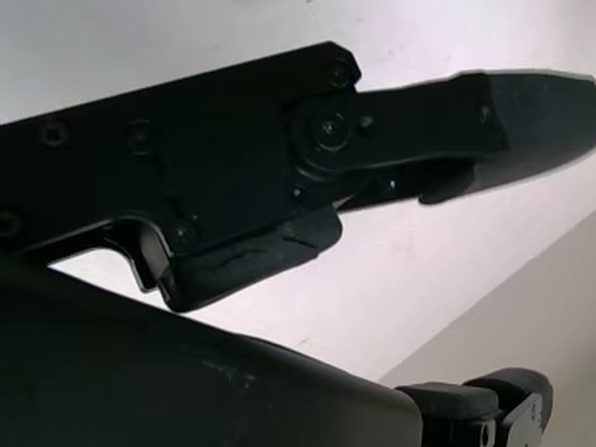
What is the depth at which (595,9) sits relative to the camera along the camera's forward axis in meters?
0.44

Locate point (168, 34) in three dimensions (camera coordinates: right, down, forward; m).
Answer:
(-0.052, -0.077, 0.273)

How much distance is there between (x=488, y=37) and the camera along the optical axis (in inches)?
15.41

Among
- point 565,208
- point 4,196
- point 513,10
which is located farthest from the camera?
point 565,208

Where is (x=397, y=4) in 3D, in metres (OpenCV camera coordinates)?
(0.051, -0.112, 0.331)

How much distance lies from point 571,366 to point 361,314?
1.747 ft

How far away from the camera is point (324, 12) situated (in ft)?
1.01

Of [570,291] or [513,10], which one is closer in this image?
[513,10]

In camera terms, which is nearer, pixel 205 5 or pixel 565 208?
pixel 205 5

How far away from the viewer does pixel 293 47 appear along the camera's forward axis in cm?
31.3

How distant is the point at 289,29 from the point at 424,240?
26.3cm

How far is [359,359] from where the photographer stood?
611 mm

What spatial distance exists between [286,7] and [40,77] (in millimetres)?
107

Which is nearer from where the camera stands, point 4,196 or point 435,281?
point 4,196

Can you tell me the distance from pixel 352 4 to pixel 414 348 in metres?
0.44

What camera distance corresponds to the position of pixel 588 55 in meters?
0.47

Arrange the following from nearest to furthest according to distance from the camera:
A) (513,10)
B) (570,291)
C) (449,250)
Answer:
(513,10)
(449,250)
(570,291)

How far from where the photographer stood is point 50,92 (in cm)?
26.4

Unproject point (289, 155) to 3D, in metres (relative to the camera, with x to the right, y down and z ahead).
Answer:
(-0.001, -0.009, 0.087)

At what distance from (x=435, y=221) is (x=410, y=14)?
0.21m

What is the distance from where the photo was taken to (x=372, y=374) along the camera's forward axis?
65.9 cm

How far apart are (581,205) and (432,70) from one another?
389 mm

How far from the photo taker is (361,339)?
0.58m
